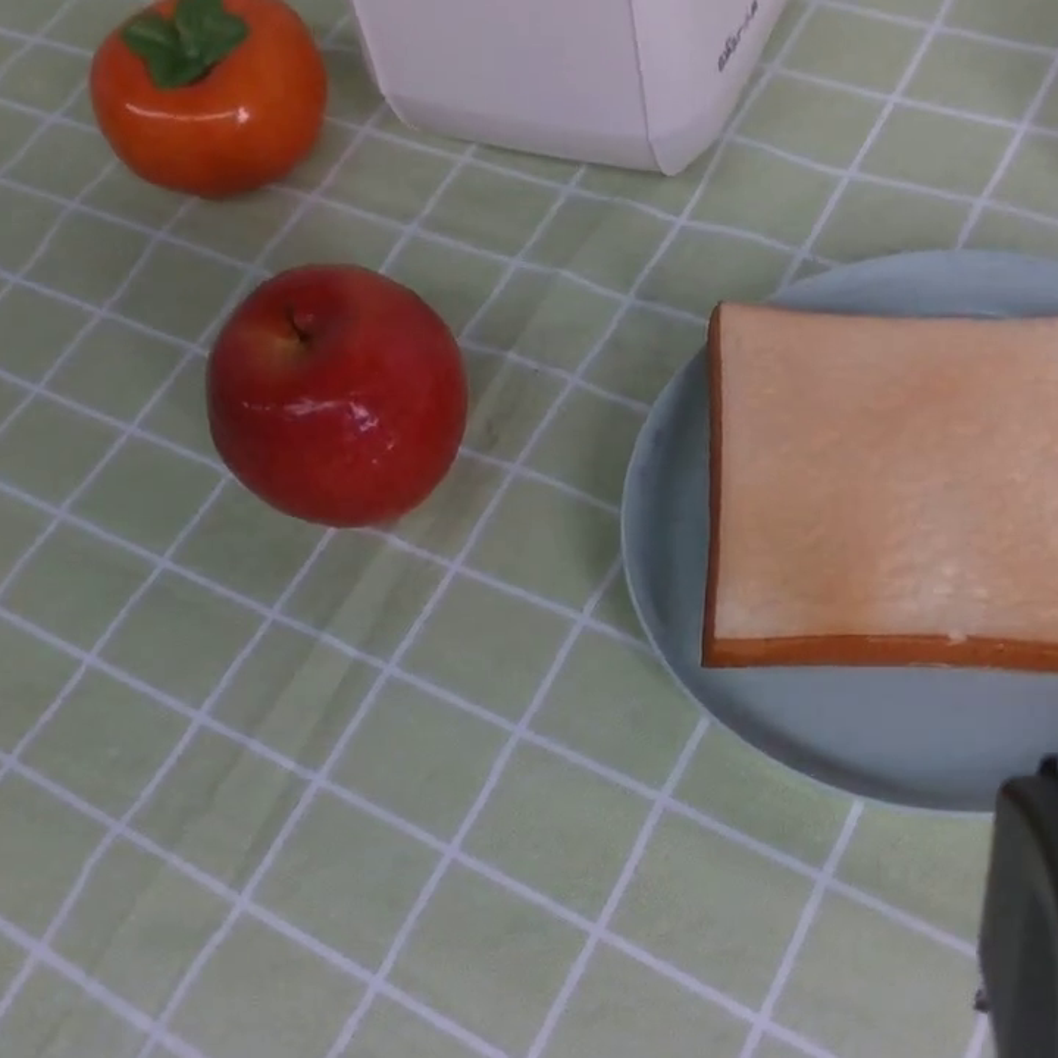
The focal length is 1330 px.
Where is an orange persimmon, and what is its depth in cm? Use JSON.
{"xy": [206, 68], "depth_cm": 49.8}
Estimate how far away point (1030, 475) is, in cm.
36.2
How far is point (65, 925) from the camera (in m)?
0.394
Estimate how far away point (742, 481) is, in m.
0.378
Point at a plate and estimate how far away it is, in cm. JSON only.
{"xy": [911, 736], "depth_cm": 36.4}
